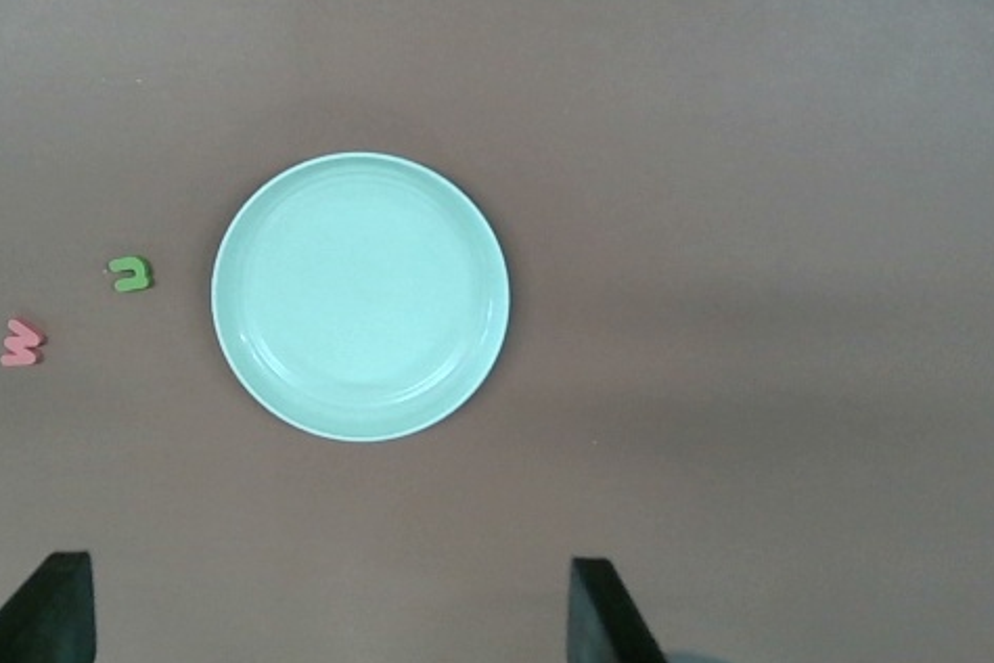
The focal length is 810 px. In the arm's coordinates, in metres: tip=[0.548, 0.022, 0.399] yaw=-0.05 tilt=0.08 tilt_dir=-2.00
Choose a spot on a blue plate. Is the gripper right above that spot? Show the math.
Blue plate: pixel (360, 277)
Going straight down, the gripper lands at: (388, 257)
Offset right in the picture: about -0.019 m
Offset up in the picture: about -0.014 m
Picture right, in the arm's axes = (cos(yaw), sin(yaw)) = (cos(-0.05), sin(-0.05)) = (0.999, -0.050)
Picture up, in the arm's axes = (-sin(yaw), cos(yaw)) = (0.050, 0.999)
Move = offset right * picture right + offset up * picture up = -0.019 * (0.999, -0.050) + (-0.014) * (0.050, 0.999) = (-0.020, -0.013) m
Goal = tip + move = (0.548, 0.022) + (-0.020, -0.013) = (0.528, 0.009) m
Distance to move = sqrt((-0.020)^2 + (-0.013)^2) = 0.024 m
Lined up (within 0.02 m)? 0.024 >= 0.02, so no
